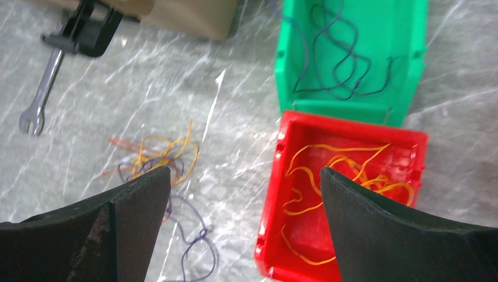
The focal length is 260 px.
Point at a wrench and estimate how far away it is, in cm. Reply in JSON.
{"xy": [32, 120], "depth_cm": 43.4}
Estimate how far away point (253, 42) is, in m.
0.329
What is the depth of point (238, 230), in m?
0.324
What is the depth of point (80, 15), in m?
0.241
